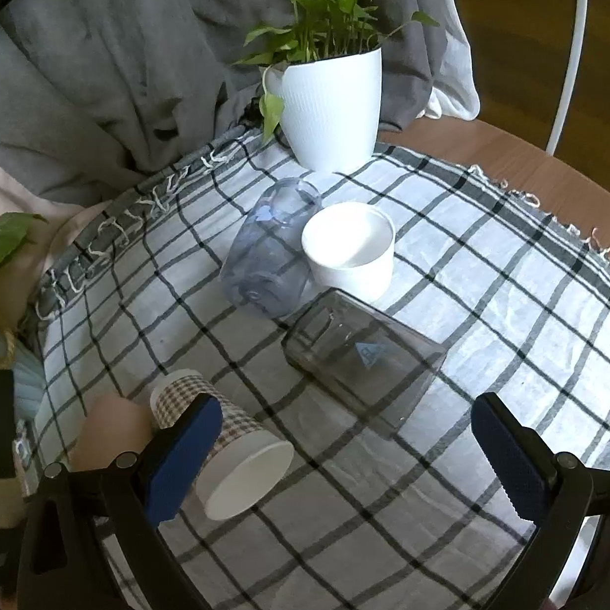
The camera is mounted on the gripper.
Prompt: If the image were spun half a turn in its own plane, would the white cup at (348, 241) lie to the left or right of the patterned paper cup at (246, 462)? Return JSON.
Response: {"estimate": "left"}

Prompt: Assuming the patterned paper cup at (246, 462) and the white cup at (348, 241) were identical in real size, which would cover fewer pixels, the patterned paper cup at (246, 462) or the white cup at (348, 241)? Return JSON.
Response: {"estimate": "the white cup"}

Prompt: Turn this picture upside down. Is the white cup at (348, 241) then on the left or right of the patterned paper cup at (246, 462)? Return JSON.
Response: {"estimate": "left"}

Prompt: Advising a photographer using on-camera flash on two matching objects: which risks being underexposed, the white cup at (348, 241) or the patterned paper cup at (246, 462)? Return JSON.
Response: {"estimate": "the white cup"}

